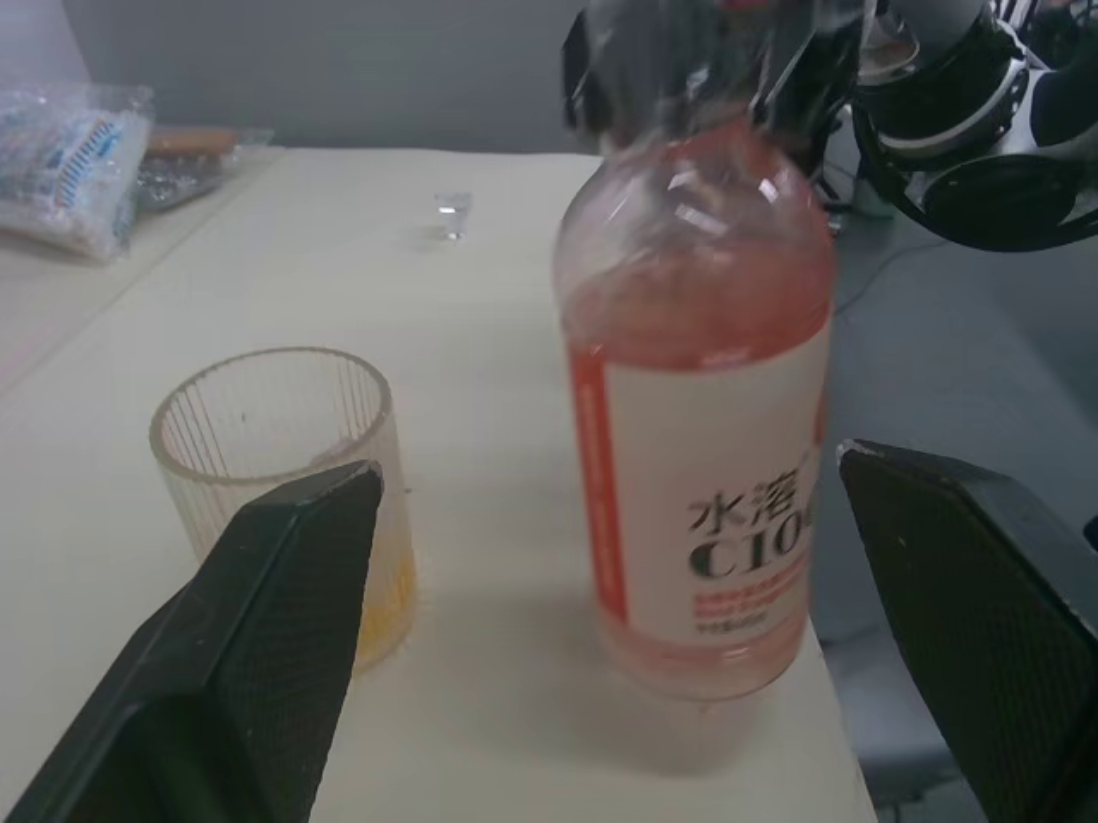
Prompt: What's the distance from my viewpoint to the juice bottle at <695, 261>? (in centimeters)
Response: 13.8

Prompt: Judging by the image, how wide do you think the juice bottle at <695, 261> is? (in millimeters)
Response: 58

